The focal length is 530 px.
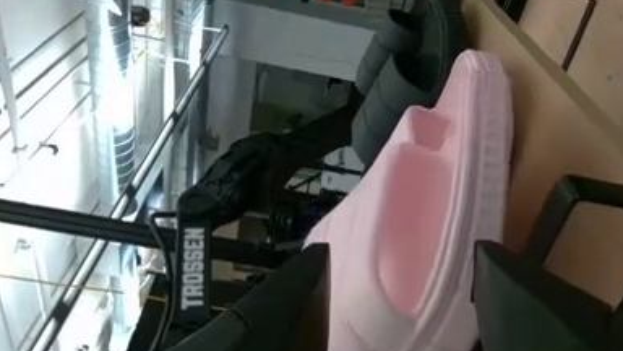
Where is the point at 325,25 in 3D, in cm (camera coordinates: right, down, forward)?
(14.1, -144.2, 505.8)

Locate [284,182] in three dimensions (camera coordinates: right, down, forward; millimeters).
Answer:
(-30, 9, 630)

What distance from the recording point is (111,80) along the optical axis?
4.65m

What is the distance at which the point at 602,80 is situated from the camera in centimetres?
46.2

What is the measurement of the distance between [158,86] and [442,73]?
511.6 centimetres

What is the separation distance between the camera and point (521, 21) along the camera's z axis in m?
0.70

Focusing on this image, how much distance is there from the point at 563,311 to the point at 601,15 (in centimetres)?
51.2

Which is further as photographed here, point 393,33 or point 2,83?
point 2,83

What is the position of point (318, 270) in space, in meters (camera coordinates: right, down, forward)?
(0.001, 0.016, 0.089)

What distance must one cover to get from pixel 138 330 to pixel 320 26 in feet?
11.06

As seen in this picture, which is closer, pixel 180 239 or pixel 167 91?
pixel 180 239

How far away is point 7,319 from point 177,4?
3.04 meters

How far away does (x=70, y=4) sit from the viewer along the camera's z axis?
430.4 cm

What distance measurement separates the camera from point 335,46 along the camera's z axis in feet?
16.70

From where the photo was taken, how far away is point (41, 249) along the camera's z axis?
4.09m

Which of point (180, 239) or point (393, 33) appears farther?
point (180, 239)

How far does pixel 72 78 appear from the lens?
4.42m

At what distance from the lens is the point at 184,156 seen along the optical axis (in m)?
5.29

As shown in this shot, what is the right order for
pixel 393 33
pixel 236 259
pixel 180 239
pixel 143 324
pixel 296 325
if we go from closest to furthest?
pixel 296 325 < pixel 393 33 < pixel 180 239 < pixel 236 259 < pixel 143 324

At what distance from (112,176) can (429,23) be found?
4.90m

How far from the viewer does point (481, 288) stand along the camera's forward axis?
0.10m

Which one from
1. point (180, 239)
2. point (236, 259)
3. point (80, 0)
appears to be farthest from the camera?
point (80, 0)

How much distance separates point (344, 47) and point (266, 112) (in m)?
0.99
